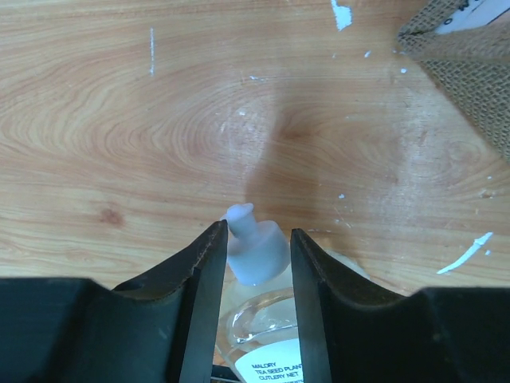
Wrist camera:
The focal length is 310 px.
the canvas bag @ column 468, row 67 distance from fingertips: 11.6 centimetres
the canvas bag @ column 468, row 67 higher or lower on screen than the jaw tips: higher
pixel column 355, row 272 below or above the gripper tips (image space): below
